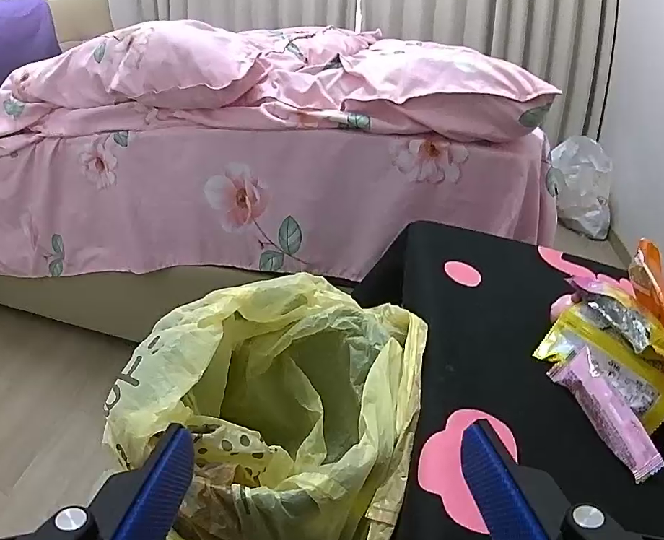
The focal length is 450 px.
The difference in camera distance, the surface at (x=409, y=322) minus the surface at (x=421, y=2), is -167 cm.
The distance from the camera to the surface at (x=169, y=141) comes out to 71 cm.
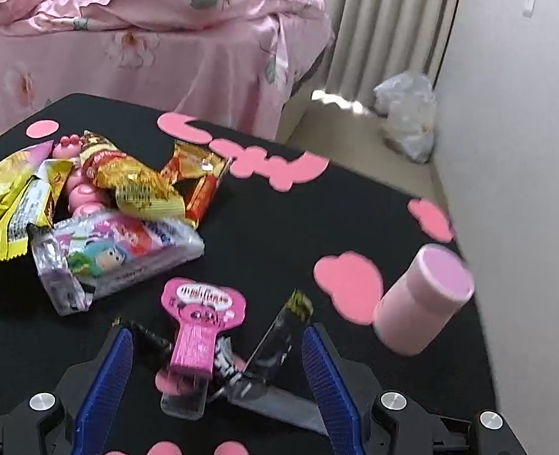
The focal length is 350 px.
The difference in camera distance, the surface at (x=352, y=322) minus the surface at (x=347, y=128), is -162 cm.
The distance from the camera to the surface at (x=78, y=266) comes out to 18 cm.
